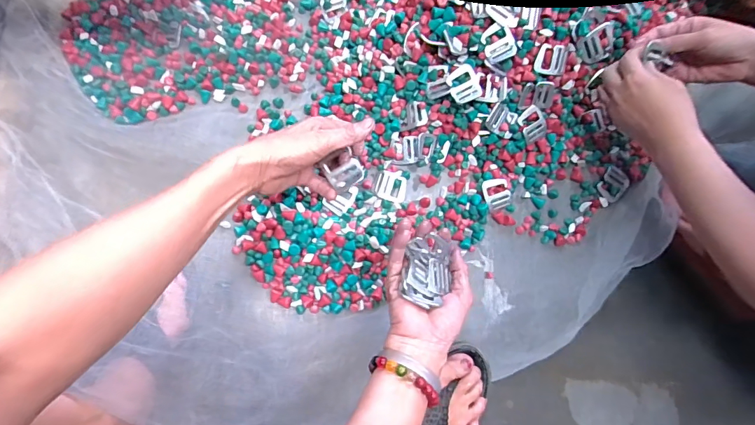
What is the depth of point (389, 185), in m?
0.56
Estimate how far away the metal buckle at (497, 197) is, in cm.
55.7
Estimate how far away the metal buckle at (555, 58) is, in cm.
53.7
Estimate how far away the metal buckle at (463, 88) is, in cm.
53.7
